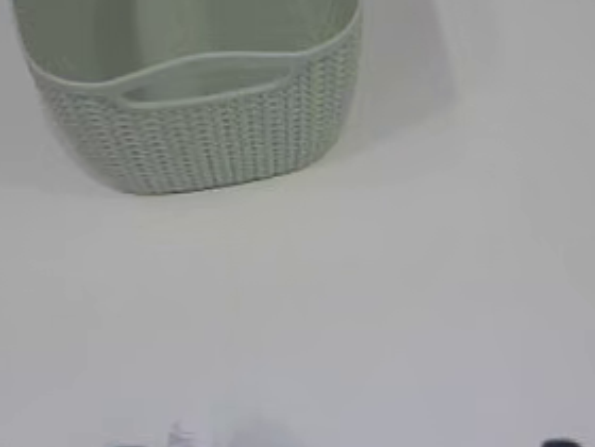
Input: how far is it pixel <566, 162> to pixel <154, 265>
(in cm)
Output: 20.5 cm
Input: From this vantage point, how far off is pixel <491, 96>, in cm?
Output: 53.6 cm
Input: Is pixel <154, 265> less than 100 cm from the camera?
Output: Yes
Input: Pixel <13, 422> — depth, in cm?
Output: 44.4 cm
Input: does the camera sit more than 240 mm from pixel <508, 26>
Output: Yes
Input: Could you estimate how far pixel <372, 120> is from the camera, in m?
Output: 0.532 m
